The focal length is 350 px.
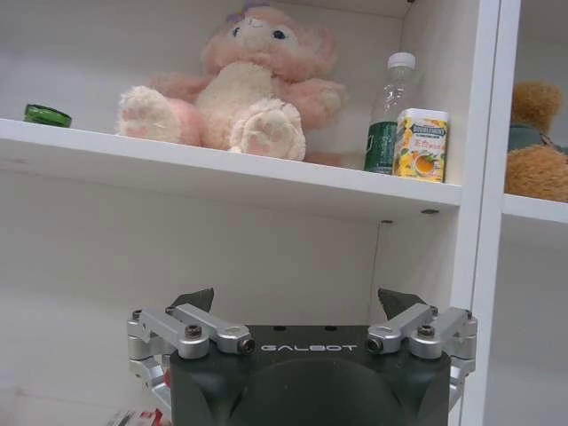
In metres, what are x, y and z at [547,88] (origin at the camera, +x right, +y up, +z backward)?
(0.345, 0.165, -0.444)

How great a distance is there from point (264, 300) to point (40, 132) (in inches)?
13.96

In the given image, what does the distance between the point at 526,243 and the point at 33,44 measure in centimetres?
81.7

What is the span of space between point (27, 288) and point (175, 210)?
0.828ft

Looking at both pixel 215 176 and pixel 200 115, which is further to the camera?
pixel 200 115

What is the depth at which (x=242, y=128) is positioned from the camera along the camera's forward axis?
0.327 meters

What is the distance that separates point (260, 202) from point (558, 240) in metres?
0.372

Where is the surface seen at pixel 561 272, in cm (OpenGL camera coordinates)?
(43.6, -8.7, -53.2)

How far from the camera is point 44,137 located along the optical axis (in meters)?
0.301

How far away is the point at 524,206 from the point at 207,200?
15.80 inches

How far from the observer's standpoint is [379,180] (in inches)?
11.86

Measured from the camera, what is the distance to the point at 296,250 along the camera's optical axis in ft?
1.746

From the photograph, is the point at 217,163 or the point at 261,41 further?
the point at 261,41

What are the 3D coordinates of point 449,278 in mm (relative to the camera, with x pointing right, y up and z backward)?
(148, -55, -301)

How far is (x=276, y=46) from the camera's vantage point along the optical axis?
17.34 inches

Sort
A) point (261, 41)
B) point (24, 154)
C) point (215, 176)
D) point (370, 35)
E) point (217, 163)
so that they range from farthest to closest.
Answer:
point (370, 35) > point (261, 41) > point (24, 154) > point (215, 176) > point (217, 163)

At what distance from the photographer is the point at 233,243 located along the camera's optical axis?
20.93 inches

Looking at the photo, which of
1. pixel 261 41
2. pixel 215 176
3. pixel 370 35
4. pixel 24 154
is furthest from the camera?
pixel 370 35

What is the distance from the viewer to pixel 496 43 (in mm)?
315

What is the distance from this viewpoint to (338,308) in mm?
526

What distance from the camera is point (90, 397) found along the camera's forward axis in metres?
0.509

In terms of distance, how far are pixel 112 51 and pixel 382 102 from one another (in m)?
0.437

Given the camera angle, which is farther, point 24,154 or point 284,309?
point 284,309
